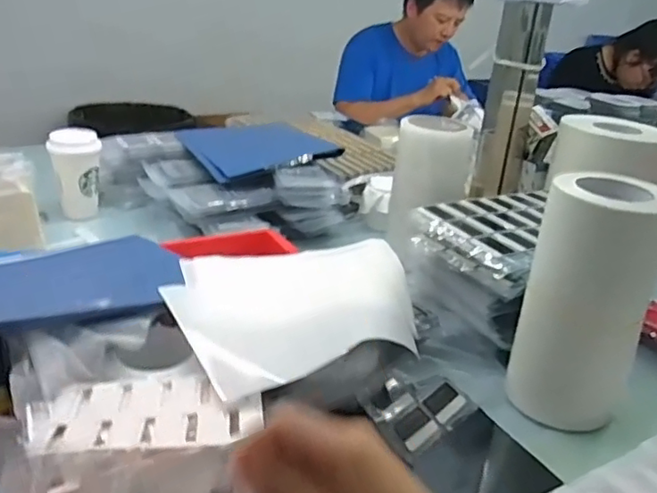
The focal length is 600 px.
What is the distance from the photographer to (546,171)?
1.146 metres

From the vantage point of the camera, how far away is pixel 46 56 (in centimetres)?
257.1

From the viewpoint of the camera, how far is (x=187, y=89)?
2770mm

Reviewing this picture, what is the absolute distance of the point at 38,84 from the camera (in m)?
2.623

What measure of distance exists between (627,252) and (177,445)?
0.494m

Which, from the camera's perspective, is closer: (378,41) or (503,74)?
(503,74)

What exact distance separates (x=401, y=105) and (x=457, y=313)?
3.897 ft

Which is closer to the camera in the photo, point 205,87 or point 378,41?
point 378,41

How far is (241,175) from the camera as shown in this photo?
42.48 inches

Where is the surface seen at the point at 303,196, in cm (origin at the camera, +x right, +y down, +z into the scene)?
(-4.2, -8.6, 104.7)

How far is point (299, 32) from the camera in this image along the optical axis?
2497 mm

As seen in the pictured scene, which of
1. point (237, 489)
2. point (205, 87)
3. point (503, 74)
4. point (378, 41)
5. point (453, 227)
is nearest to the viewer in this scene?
point (237, 489)

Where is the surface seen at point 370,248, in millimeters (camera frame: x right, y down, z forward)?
(59, 3, 843)

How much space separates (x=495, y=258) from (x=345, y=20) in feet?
6.139

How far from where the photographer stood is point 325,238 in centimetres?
116.7

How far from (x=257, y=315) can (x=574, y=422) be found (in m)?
0.400

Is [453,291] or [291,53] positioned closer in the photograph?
[453,291]

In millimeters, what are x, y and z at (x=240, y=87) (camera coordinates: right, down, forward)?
(-396, -716, 2729)

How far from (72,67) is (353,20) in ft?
4.055

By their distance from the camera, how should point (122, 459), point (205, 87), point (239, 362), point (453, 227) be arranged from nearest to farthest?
point (122, 459)
point (239, 362)
point (453, 227)
point (205, 87)

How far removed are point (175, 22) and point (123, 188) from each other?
160.2 centimetres

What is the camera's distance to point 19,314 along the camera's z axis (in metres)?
0.565

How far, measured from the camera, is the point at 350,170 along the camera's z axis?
122.2 cm
